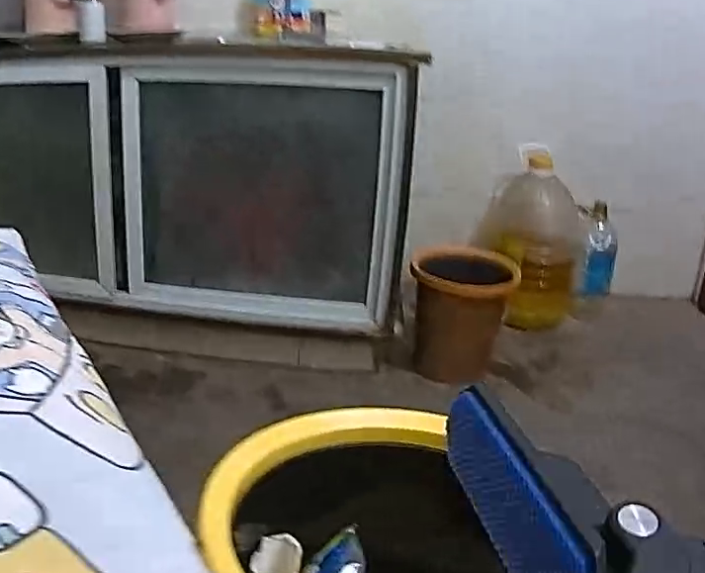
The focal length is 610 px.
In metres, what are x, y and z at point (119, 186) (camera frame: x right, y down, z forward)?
(-0.528, -0.226, 1.297)

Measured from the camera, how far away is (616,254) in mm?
1919

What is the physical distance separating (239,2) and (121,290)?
2.996 feet

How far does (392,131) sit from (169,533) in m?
1.043

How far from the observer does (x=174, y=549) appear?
0.947 ft

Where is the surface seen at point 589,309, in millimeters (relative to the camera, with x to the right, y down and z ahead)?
(781, 89, 1881)

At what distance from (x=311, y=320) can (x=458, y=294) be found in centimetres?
33.7

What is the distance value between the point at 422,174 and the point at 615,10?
32.23 inches

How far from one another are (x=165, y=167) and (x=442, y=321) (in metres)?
0.720

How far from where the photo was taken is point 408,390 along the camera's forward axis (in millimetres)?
1421

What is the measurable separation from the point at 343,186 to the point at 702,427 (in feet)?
3.524

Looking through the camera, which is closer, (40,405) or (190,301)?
(40,405)

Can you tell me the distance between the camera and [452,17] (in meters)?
1.642

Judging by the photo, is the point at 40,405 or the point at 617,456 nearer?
the point at 40,405

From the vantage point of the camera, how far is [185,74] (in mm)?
1191

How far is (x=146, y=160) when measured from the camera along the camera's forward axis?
4.223 feet

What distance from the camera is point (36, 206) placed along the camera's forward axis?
51.87 inches

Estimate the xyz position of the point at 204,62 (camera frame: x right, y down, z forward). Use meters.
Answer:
(-0.299, -0.467, 1.181)

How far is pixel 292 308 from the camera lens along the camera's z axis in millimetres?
1405

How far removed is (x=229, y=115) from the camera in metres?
1.245

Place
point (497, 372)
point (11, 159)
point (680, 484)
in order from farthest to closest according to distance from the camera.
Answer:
point (497, 372) → point (11, 159) → point (680, 484)

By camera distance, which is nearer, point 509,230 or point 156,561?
point 156,561

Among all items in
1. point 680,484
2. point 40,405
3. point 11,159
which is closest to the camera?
point 40,405
